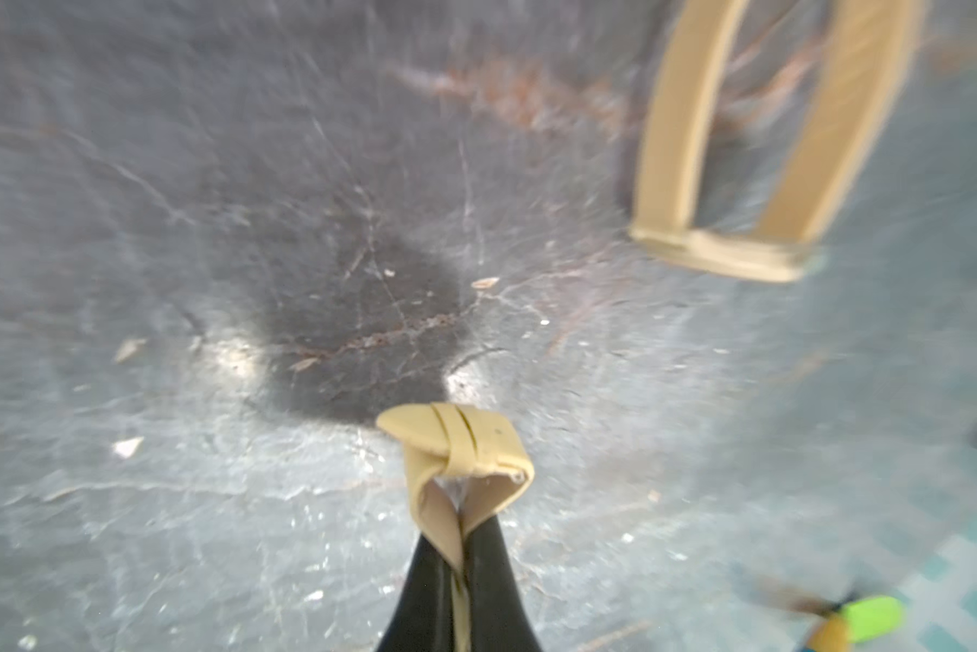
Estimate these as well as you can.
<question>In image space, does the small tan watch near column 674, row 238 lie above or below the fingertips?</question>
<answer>above</answer>
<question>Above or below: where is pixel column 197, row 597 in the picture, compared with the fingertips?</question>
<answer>below</answer>
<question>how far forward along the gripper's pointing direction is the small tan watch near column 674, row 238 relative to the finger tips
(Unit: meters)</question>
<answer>about 0.036 m</answer>
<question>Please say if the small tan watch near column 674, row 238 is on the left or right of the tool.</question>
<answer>right</answer>
